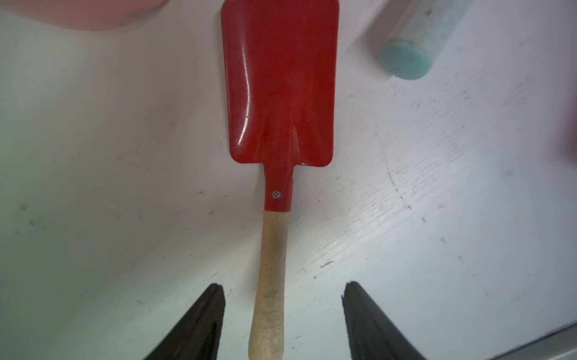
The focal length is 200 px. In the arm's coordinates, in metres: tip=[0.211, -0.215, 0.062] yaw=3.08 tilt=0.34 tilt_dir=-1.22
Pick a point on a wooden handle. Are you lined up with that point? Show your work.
Wooden handle: at (271, 265)
Where the gripper would land: (295, 239)
Error right in the picture ≈ -0.013 m
Error up in the picture ≈ -0.004 m
Picture right, in the arm's axes = (cos(yaw), sin(yaw)) = (cos(3.08), sin(3.08)) = (-0.998, 0.062)
Picture up, in the arm's axes = (-sin(yaw), cos(yaw)) = (-0.062, -0.998)
Move = error right · picture right + error up · picture up = -0.013 · (-0.998, 0.062) + (-0.004) · (-0.062, -0.998) = (0.013, 0.003) m
Goal = tip + move = (0.211, -0.215) + (0.013, 0.003) = (0.224, -0.212) m
Length of the move = √(0.013² + 0.003²) = 0.013 m
Lined up (within 0.02 m)? 0.013 < 0.02, so yes
